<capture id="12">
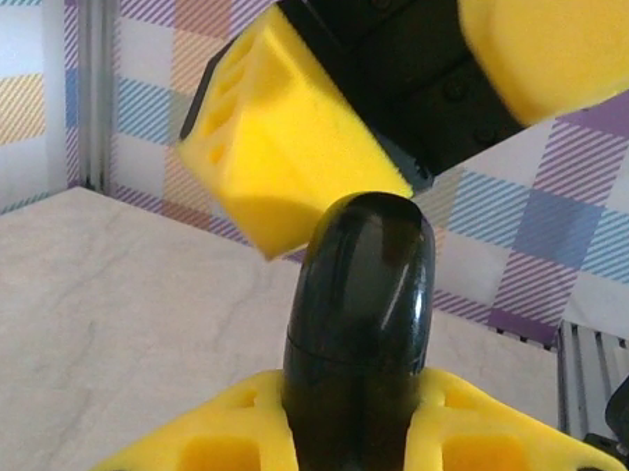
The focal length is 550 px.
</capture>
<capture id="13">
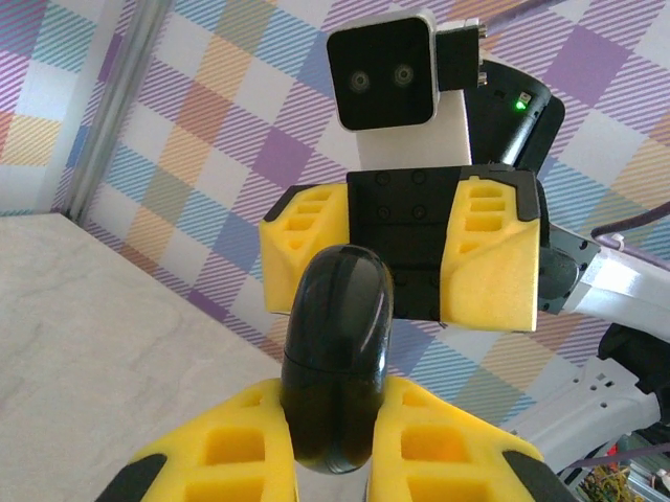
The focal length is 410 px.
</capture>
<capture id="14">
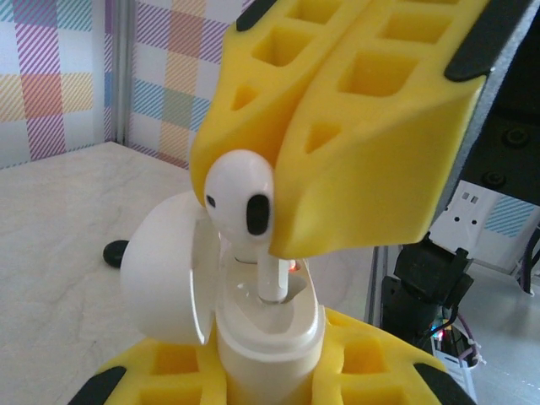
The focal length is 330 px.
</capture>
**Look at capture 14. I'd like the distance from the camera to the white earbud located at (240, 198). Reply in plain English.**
Estimated at 4.8 centimetres.

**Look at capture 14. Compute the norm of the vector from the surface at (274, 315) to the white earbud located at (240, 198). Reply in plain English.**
That's roughly 2.6 centimetres.

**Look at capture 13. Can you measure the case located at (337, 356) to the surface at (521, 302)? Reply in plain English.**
Estimated: 6.6 centimetres.

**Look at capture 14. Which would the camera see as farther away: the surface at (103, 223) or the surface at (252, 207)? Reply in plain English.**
The surface at (103, 223), it's more distant.

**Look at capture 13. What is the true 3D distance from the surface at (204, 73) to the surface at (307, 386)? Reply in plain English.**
Somewhere around 79.3 centimetres.

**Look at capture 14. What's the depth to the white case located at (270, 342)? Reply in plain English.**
Looks like 5.7 centimetres.

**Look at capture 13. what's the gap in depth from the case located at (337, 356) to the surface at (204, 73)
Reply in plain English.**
About 67.7 centimetres.

